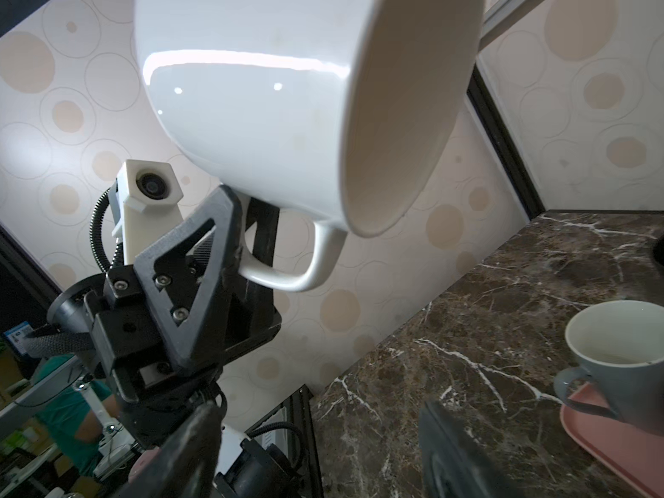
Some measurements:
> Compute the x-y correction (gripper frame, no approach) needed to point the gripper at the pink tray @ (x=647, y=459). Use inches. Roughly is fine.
It's 12 in right and 8 in down.
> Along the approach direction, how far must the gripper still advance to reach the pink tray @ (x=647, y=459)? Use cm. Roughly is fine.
10 cm from the fingertips.
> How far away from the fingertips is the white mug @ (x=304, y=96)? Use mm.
About 89 mm from the white mug @ (x=304, y=96).
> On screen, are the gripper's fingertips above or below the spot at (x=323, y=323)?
The gripper's fingertips appear below the spot at (x=323, y=323) in the image.
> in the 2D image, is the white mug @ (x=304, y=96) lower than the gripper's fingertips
No.
